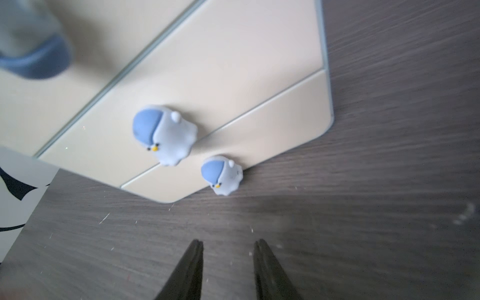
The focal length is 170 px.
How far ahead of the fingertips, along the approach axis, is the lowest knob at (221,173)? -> 3.5 centimetres
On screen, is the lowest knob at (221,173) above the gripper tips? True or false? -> true
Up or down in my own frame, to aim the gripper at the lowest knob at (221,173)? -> up
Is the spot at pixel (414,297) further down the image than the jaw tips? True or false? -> true
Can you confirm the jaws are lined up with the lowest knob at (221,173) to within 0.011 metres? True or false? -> false
